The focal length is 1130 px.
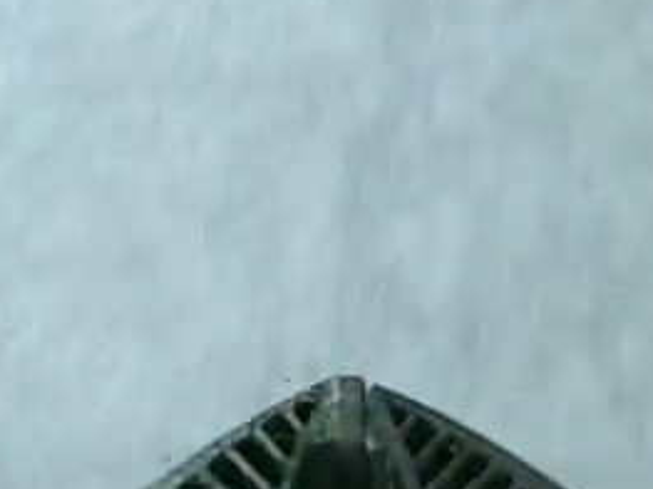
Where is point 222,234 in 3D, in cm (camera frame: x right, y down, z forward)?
(-3.4, -0.3, 37.8)

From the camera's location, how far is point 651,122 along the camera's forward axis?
37.3cm

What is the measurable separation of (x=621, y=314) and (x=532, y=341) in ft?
0.098

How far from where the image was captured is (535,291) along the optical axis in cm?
35.9

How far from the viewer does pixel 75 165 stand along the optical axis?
39.2 cm

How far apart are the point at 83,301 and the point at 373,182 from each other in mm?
102

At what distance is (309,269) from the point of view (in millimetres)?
370

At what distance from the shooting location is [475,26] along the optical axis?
1.288 feet

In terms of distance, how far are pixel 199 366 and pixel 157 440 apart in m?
0.026

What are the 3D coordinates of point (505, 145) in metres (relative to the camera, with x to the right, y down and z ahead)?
(0.060, -0.033, 0.377)

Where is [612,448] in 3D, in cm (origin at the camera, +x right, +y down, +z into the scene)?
(8.6, 6.2, 34.0)

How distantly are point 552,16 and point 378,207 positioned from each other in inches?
3.70

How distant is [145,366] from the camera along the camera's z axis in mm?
366

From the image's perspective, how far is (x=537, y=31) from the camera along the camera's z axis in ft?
1.277

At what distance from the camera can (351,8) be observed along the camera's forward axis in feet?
1.313

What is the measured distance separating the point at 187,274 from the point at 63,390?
5.2 cm

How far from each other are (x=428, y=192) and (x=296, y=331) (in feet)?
0.207

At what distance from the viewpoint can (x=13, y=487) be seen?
1.178 feet
